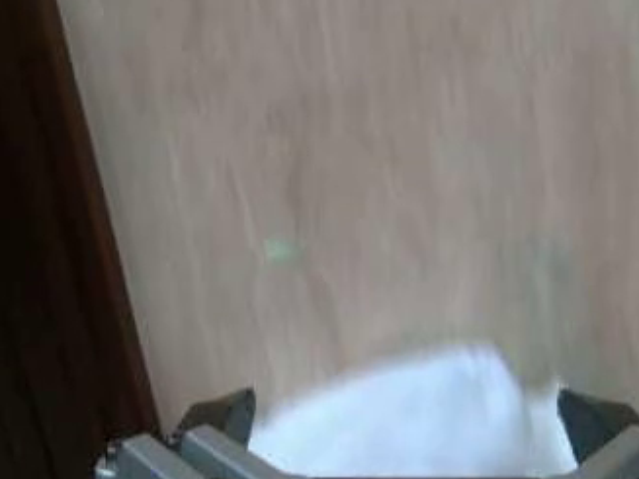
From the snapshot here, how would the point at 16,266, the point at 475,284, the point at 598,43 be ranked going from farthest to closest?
the point at 16,266
the point at 475,284
the point at 598,43

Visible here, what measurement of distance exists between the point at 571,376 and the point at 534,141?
14.8 cm

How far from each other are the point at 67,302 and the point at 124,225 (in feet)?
0.182

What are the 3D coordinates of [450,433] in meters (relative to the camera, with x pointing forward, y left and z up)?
(0.460, -0.098, -0.106)

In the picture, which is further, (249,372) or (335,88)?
(249,372)

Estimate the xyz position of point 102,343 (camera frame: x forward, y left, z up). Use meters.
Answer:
(0.484, 0.157, -0.056)

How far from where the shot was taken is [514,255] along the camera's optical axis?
1.478ft

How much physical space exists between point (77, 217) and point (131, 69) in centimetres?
8.8

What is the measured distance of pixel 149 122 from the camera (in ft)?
1.485

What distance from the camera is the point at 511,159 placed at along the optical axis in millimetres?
429

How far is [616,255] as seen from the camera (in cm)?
44.1

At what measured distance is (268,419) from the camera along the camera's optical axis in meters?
0.509

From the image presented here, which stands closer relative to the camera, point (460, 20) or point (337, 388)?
point (460, 20)

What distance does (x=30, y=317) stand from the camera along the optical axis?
25.33 inches

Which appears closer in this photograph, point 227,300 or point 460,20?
point 460,20

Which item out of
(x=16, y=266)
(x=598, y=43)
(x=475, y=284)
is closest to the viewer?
(x=598, y=43)

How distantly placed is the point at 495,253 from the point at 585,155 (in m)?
0.082

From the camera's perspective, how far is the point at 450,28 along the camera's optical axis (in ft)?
1.333

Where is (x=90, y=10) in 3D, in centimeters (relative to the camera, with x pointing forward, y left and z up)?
(43.2, 15.1, 11.5)

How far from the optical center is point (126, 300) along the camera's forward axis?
49.5 centimetres

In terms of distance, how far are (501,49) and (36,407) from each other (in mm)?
541

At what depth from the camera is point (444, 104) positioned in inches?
16.63

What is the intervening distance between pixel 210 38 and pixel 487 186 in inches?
8.10
